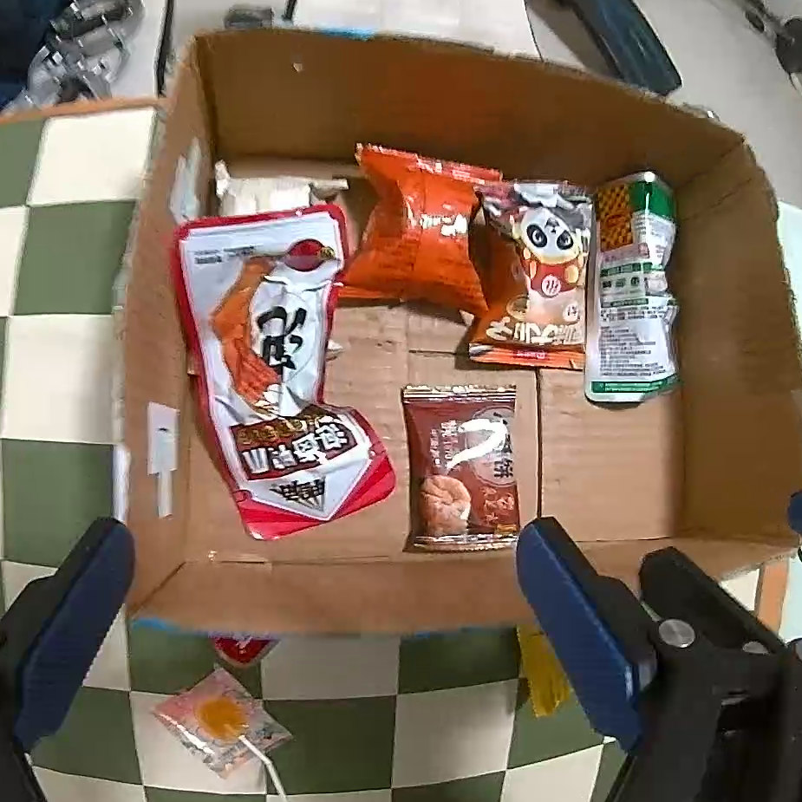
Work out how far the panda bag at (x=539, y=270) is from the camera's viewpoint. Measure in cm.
The depth is 28.1 cm.
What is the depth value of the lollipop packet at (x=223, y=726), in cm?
Roughly 26.0 cm.
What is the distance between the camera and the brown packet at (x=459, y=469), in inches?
About 10.9 in from the camera.
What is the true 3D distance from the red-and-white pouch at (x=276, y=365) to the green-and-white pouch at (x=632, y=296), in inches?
8.5 in
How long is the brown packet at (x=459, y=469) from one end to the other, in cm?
It's about 9.0 cm long.
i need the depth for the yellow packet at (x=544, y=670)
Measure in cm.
25.9 cm from the camera.
